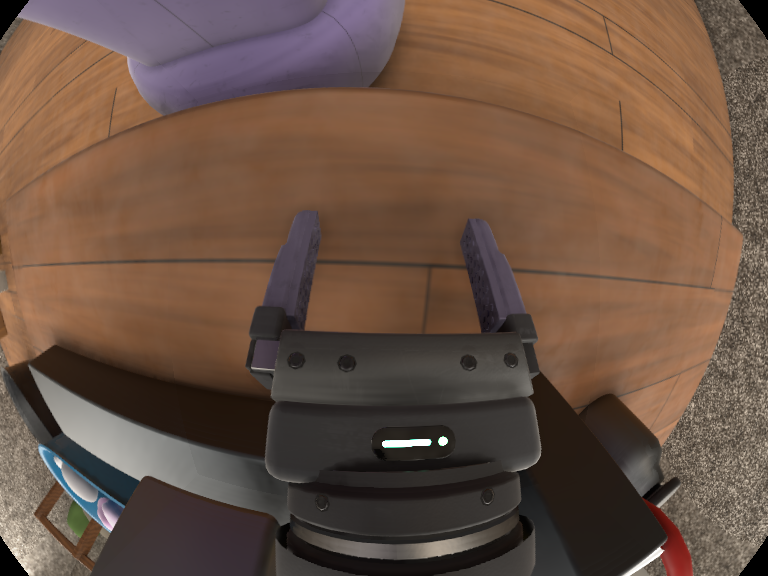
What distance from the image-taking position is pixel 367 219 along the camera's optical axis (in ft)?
0.51

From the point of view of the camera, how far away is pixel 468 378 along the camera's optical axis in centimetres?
6.5

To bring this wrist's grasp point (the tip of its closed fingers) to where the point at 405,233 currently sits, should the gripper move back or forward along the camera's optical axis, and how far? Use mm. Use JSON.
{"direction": "forward", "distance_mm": 32}

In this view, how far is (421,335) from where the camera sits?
0.238ft

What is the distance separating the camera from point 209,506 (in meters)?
0.09

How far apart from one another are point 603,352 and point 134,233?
1.364ft

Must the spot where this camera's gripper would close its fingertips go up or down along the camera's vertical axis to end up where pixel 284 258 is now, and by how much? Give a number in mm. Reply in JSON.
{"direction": "down", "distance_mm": 18}

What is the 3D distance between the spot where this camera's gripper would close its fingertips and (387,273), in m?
0.04

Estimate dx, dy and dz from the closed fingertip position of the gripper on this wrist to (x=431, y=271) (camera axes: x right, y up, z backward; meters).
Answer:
(0.025, -0.019, -0.040)

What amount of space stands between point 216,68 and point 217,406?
1.095 ft

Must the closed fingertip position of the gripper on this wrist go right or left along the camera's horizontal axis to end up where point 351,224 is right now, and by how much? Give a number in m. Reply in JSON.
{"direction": "left", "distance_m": 0.023}

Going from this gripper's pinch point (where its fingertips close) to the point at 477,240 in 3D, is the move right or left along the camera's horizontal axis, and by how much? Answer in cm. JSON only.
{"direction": "right", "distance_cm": 3.6}

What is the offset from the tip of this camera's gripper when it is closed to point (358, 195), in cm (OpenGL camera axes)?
(-1.9, 2.4, -2.4)

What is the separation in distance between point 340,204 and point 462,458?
13.9 cm

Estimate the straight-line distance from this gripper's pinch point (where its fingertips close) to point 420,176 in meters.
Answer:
0.04

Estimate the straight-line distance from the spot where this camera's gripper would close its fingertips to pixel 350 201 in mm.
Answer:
40

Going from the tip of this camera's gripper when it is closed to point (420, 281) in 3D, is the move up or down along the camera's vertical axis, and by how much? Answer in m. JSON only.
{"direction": "down", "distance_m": 0.025}

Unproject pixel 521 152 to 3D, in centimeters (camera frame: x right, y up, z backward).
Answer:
(8.7, 8.6, -14.5)

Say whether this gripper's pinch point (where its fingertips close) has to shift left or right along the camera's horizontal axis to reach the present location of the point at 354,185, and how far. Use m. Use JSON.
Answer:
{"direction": "left", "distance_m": 0.021}

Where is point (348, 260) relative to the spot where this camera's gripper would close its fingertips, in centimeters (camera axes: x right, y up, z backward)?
(-2.6, -1.3, -3.6)
